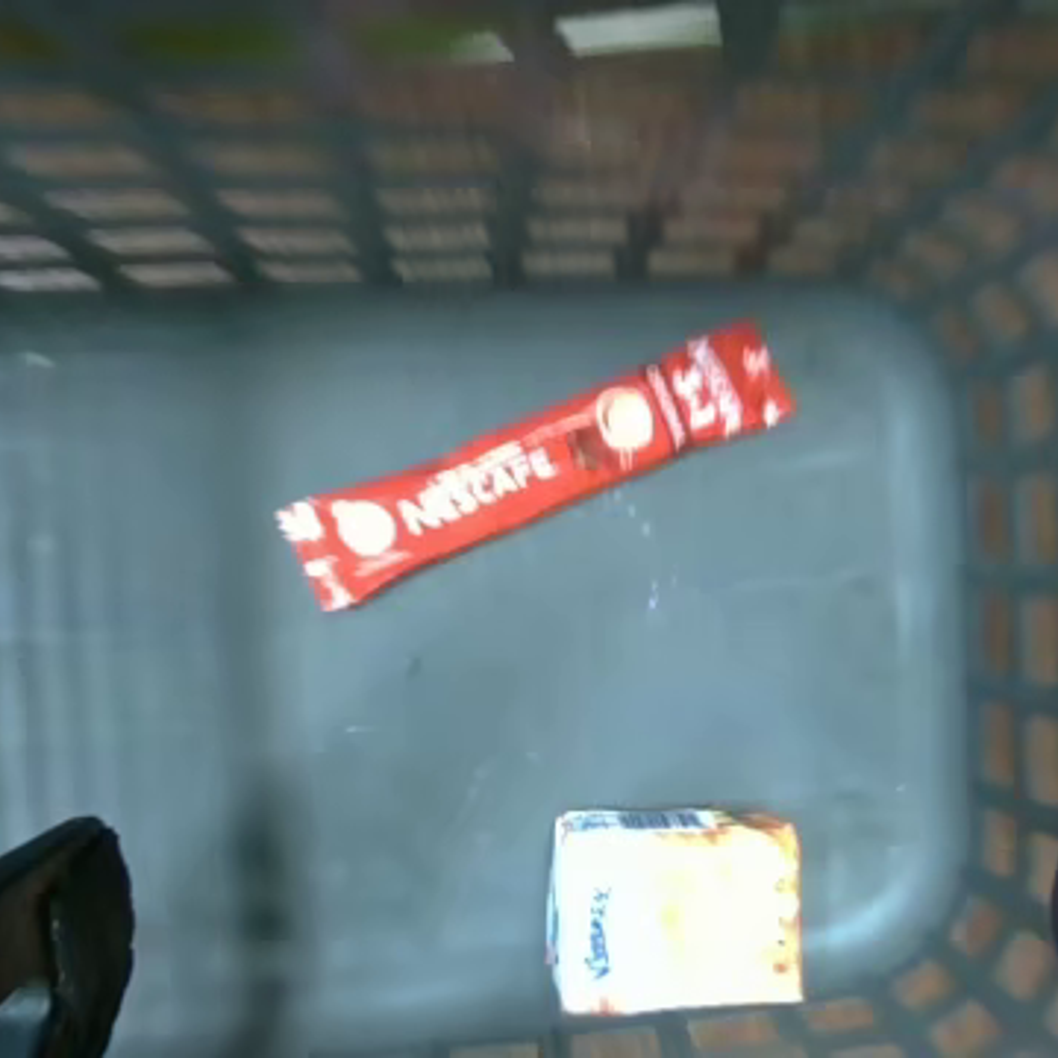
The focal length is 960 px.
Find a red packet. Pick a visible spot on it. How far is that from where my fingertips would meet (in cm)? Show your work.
Where the fingertips would meet: pixel (583, 869), depth ~ 9.5 cm
Red packet: pixel (697, 398), depth ~ 29.9 cm
Forward = object depth - fingertip depth = 29.9 - 9.5 = 20.4 cm
Right of the fingertips ~ 3.4 cm
Down from the fingertips ~ -7.5 cm
Straight-line distance = sqrt(forward**2 + right**2 + down**2) = sqrt(20.4**2 + 3.4**2 + (-7.5)**2) = 22.0 cm
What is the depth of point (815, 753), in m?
0.31
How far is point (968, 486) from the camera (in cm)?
29.9
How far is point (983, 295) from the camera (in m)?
0.27
